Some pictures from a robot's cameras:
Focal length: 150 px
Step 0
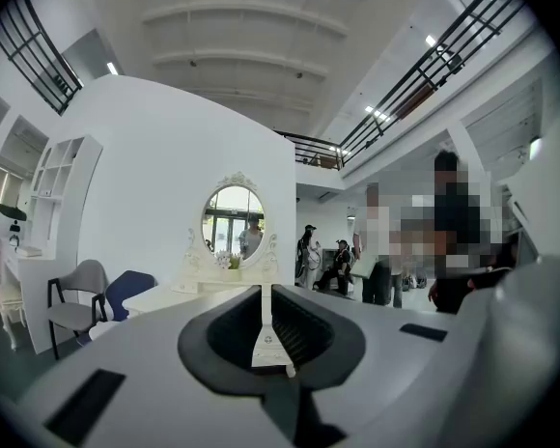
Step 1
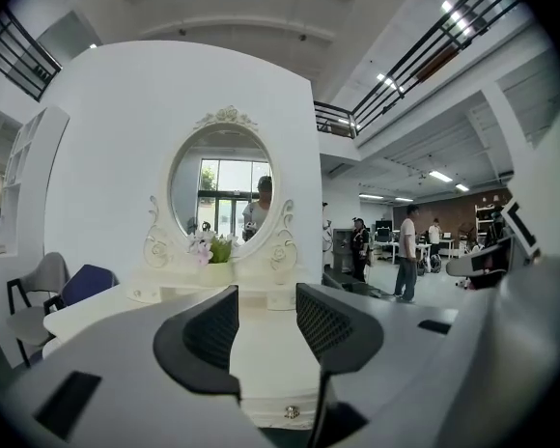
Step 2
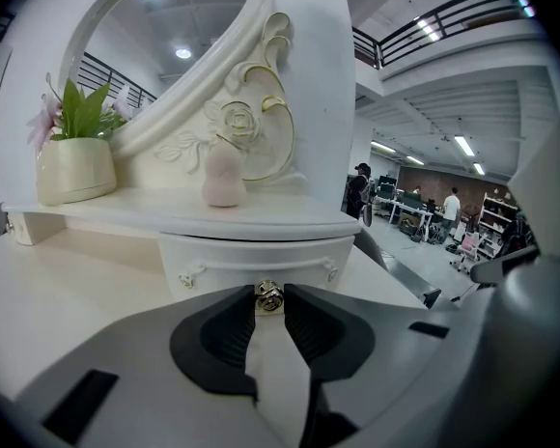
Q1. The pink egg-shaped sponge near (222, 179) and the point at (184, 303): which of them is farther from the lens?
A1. The pink egg-shaped sponge near (222, 179).

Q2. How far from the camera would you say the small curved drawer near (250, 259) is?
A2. About 10 cm.

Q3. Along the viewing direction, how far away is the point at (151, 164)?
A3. About 17 cm.

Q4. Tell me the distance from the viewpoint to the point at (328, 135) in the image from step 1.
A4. About 250 cm.

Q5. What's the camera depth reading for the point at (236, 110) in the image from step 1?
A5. About 55 cm.

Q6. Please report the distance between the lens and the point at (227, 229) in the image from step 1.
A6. About 59 cm.

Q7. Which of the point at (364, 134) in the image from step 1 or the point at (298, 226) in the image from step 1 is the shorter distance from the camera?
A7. The point at (298, 226) in the image from step 1.

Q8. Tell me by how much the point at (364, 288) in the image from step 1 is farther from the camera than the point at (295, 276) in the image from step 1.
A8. About 179 cm.

